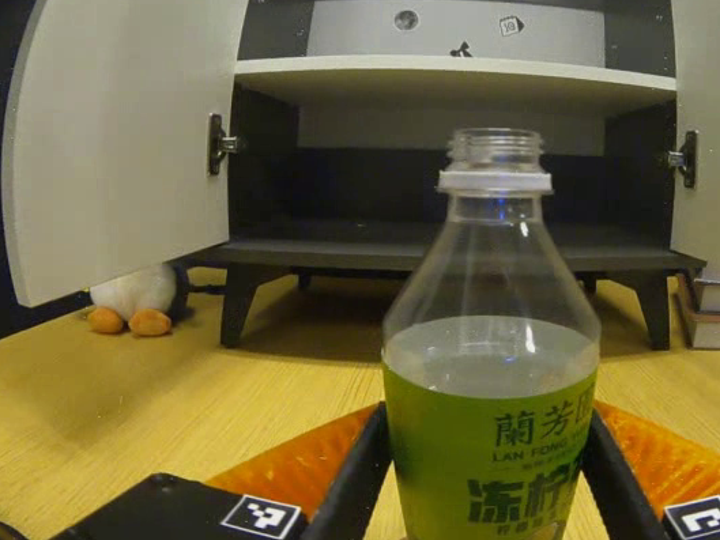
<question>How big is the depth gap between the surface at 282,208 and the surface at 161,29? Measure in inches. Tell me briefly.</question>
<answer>by 14 inches</answer>
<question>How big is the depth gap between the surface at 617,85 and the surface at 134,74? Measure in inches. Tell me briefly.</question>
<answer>by 3 inches</answer>
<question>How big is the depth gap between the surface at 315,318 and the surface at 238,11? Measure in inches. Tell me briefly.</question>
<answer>by 9 inches</answer>
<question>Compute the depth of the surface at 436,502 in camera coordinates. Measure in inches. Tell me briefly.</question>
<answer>Somewhere near 5 inches.</answer>
